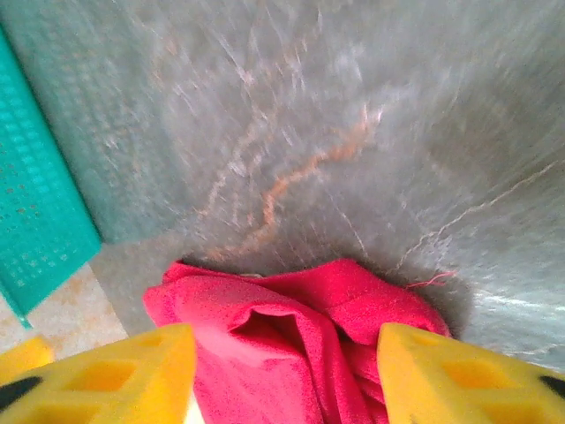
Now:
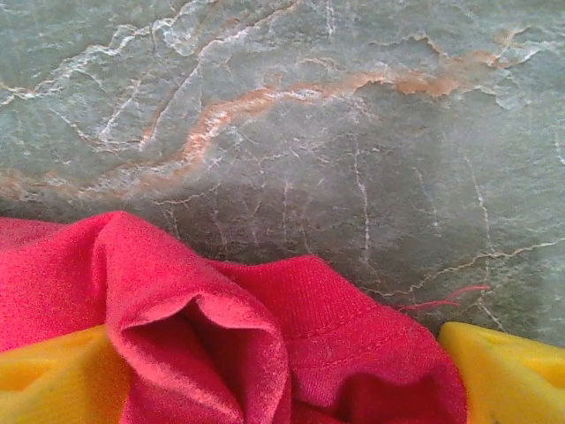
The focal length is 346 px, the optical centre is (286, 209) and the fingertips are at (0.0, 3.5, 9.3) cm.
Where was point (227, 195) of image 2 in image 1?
[291, 236]
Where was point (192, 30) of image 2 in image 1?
[242, 164]
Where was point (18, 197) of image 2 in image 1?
[221, 259]
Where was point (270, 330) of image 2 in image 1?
[296, 313]
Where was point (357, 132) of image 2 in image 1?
[327, 187]
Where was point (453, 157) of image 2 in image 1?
[376, 185]
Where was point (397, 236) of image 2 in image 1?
[374, 236]
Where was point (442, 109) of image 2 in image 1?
[356, 161]
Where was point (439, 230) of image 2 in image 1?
[392, 227]
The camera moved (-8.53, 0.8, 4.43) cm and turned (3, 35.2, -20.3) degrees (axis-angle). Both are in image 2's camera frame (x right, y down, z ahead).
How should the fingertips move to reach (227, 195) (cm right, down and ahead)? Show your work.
Match in image 1: (291, 236)
Lens distortion: small
Without the rotation = (291, 236) rotated by (-3, -35.2, 20.3) degrees = (37, 218)
Parallax in x = 37 − 227 = -190 px
Pixels from centre = 37 − 286 = -249 px
Depth = (focal length × move right − pixels from centre × move ahead) / parallax = (346 × (-8.53) − (-249) × 4.43) / (-190) = (-2951.38 − (-1103.07)) / (-190) = -1848.31 / (-190) = 9.7 cm
Right of the camera = (x − centre x) × depth / focal length = (227 − 286) × 9.7 / 346 = -1.7 cm
Down from the camera = (y − centre y) × depth / focal length = (195 − 209) × 9.7 / 346 = -0.4 cm
From the fingertips = (right, down, depth) − fingertips = (-1.7, -0.4, 9.7) − (0.0, 3.5, 9.3) = (-1.7, -3.9, 0.4) cm
Between the fingers? no
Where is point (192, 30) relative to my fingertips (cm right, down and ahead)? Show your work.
Match in image 1: (242, 164)
Lens distortion: small
Without the rotation = (242, 164) rotated by (-3, -35.2, 20.3) degrees = (2, 109)
Parallax in x = 2 − 192 = -190 px
Pixels from centre = 2 − 286 = -284 px
Depth = (focal length × move right − pixels from centre × move ahead) / parallax = (346 × (-8.53) − (-284) × 4.43) / (-190) = (-2951.38 − (-1258.12)) / (-190) = -1693.26 / (-190) = 8.9 cm
Right of the camera = (x − centre x) × depth / focal length = (192 − 286) × 8.9 / 346 = -2.4 cm
Down from the camera = (y − centre y) × depth / focal length = (30 − 209) × 8.9 / 346 = -4.6 cm
From the fingertips = (right, down, depth) − fingertips = (-2.4, -4.6, 8.9) − (0.0, 3.5, 9.3) = (-2.4, -8.1, -0.4) cm
Between the fingers? no
